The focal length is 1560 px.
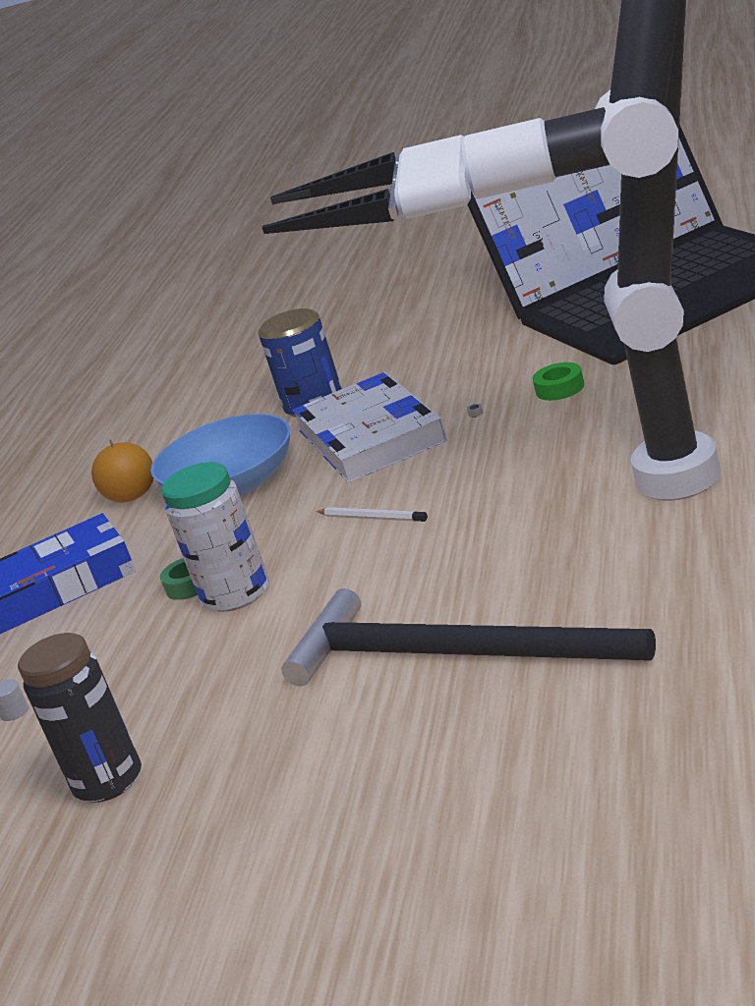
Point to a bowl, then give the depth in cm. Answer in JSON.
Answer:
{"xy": [230, 449], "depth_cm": 177.1}

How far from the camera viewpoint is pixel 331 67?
3.462 meters

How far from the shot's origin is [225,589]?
146.4 cm

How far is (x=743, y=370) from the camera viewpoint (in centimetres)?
163.0

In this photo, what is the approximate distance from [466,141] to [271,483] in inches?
21.06

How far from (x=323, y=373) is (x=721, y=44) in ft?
4.382

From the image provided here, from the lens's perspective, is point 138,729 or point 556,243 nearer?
point 138,729

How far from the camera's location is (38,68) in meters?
4.520

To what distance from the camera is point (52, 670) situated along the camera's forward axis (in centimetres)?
120.6

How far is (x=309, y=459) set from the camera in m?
1.728

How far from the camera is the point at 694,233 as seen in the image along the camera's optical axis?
196.1cm

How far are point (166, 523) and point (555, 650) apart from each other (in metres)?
0.576

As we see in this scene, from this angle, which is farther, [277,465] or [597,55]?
[597,55]

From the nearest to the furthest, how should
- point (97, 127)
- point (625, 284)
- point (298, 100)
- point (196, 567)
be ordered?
1. point (625, 284)
2. point (196, 567)
3. point (298, 100)
4. point (97, 127)

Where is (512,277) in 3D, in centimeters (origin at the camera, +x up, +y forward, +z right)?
(27.4, 188.9, 16.4)

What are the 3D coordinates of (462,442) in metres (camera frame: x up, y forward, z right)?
(0.065, 1.661, 0.091)

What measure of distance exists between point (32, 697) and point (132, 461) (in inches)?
21.33

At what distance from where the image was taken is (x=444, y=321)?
1973mm
